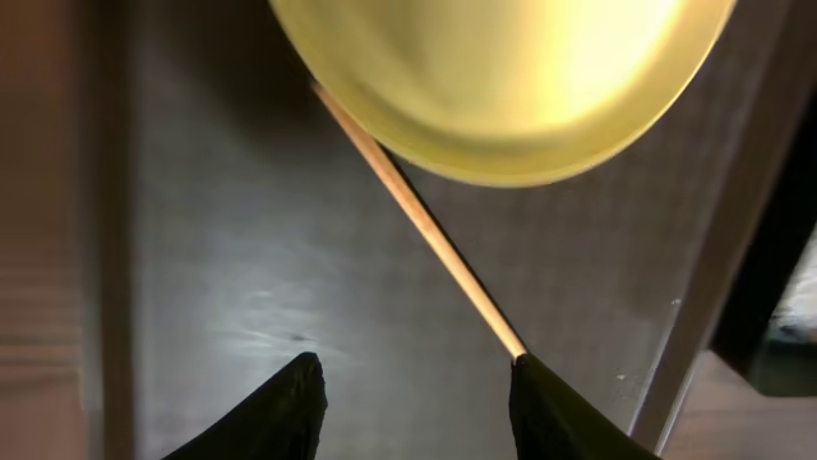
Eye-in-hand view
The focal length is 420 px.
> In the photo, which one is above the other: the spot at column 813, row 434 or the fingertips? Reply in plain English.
The fingertips appear above the spot at column 813, row 434 in the photo.
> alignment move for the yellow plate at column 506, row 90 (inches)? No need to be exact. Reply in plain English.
Move 2 in to the right and 2 in up to align with the yellow plate at column 506, row 90.
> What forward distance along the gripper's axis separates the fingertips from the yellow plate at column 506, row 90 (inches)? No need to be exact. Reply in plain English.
5 in.
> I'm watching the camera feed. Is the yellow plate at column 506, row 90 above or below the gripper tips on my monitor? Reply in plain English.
In the image, the yellow plate at column 506, row 90 is above the gripper tips.
